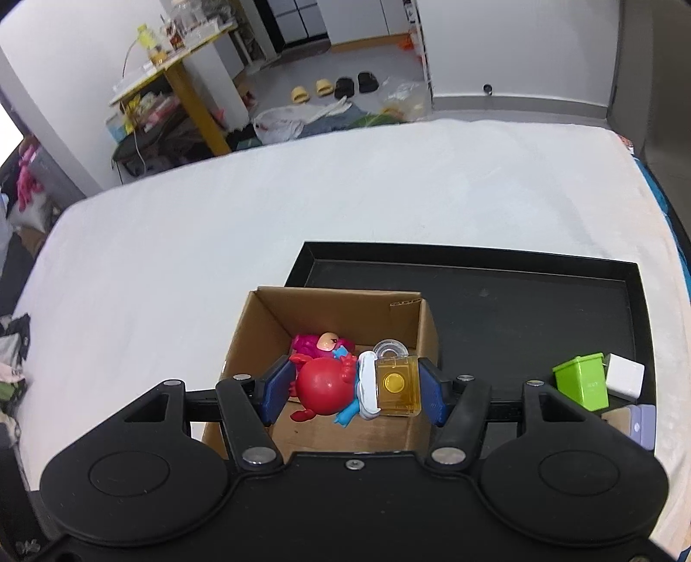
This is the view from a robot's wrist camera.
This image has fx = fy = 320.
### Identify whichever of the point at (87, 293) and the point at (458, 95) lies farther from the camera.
The point at (458, 95)

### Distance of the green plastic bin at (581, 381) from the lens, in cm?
21.3 centimetres

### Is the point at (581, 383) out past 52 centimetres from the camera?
No

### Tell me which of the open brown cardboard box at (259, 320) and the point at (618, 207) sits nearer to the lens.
The open brown cardboard box at (259, 320)

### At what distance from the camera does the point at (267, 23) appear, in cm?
218.8 centimetres

